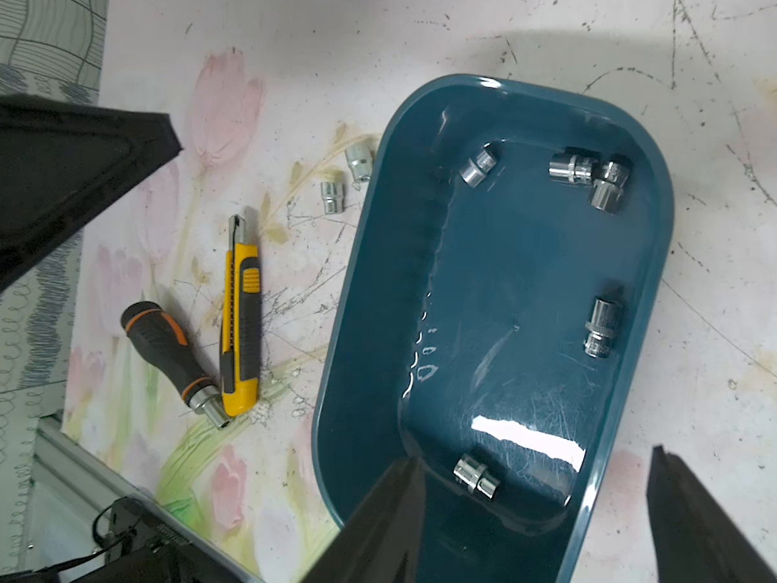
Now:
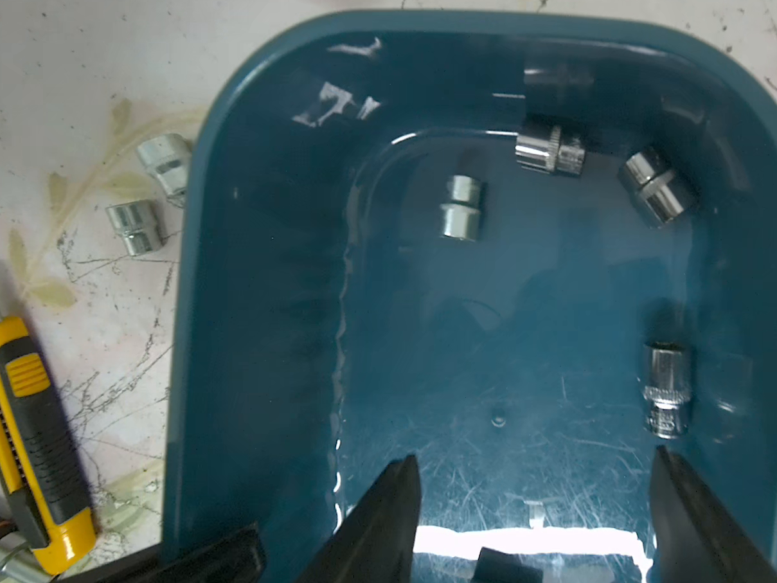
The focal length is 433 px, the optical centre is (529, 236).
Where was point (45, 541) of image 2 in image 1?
[232, 389]
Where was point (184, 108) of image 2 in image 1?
[374, 132]
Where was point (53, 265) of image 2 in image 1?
[281, 216]
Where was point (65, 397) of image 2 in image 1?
[264, 301]
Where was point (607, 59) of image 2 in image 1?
[592, 114]
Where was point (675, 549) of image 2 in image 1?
on the gripper
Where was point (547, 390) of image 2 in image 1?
[553, 340]
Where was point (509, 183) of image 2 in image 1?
[550, 195]
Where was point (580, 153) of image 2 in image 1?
[588, 175]
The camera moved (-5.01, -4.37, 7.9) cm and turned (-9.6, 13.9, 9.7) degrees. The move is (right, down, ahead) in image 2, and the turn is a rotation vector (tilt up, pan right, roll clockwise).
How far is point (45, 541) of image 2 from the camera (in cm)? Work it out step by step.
In image 1: (232, 389)
Lens distortion: small, but non-square pixels can throw off triangulation
Depth ≈ 23.5 cm
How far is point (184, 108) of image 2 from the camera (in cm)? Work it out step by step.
In image 1: (374, 132)
Lens distortion: small, but non-square pixels can throw off triangulation
Depth ≈ 20.0 cm
